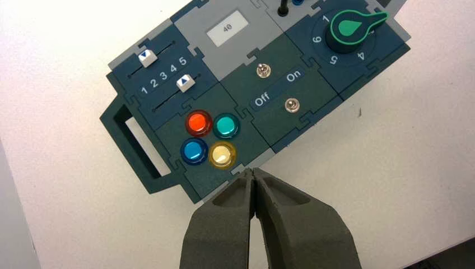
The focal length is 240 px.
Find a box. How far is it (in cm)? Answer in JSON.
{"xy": [196, 185], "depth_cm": 26.7}
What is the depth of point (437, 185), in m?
0.34
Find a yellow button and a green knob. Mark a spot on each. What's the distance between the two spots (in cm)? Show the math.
Yellow button: pixel (222, 155), depth ≈ 26.3 cm
Green knob: pixel (352, 29), depth ≈ 25.9 cm
Difference across the image ≈ 19.5 cm
Depth difference = 26.3 − 25.9 = 0.4 cm
Straight-line distance = √(difference across the image² + depth difference²) = √(19.5² + 0.4²) = 19.5 cm
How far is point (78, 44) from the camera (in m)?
0.41
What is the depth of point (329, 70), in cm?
27.3
